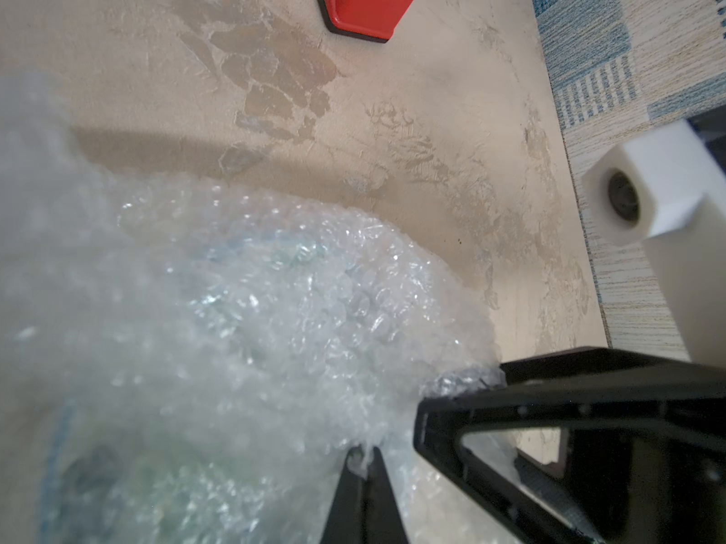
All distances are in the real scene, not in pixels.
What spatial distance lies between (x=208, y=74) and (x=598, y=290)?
0.624m

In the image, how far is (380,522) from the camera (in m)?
0.064

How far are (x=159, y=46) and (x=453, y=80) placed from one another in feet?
0.808

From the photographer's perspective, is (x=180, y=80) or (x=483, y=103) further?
(x=483, y=103)

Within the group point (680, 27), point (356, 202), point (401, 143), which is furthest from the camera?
point (680, 27)

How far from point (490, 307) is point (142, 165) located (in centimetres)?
27.9

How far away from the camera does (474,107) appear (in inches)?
12.20

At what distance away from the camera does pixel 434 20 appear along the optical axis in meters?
0.278

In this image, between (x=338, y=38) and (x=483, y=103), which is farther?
(x=483, y=103)

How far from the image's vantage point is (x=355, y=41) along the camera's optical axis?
216 millimetres

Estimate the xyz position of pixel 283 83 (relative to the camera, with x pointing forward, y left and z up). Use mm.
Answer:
(180, 47, 106)

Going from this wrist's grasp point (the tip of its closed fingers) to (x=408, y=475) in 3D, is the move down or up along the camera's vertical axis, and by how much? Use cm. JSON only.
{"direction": "down", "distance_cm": 2.9}

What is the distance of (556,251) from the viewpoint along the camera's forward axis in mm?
402

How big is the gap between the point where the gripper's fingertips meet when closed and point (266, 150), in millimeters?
146

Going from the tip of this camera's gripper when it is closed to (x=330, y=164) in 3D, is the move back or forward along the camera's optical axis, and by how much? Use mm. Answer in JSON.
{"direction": "forward", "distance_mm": 99}

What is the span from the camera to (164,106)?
0.470 ft

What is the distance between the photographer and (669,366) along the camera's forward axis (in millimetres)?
91

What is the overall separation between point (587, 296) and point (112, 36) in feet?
1.863

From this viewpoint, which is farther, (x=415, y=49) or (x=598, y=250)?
(x=598, y=250)

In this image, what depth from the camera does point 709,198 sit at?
0.078m

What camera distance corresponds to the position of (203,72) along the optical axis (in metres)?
0.155

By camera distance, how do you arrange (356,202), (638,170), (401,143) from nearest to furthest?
1. (638,170)
2. (356,202)
3. (401,143)

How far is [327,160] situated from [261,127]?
0.043m

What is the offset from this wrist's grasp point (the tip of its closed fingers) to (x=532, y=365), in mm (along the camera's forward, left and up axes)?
(35, -71, 11)

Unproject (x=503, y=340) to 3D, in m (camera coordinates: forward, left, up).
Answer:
(0.301, -0.140, -0.063)

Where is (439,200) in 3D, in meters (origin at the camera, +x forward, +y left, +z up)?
(0.260, -0.066, 0.058)
